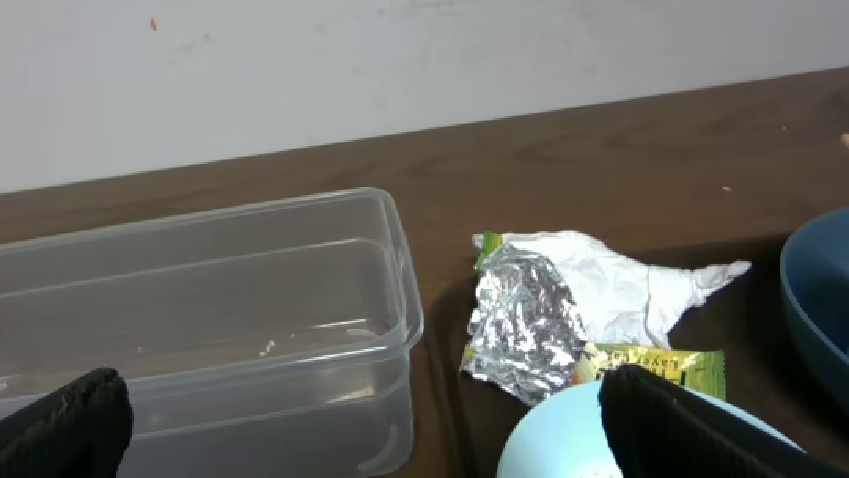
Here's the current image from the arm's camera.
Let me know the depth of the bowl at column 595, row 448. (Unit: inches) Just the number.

9

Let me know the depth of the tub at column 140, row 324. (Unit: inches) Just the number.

14

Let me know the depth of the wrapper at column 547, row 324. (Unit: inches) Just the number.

11

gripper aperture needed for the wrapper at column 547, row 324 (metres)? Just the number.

0.06

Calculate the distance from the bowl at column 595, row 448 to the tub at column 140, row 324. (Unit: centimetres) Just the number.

28

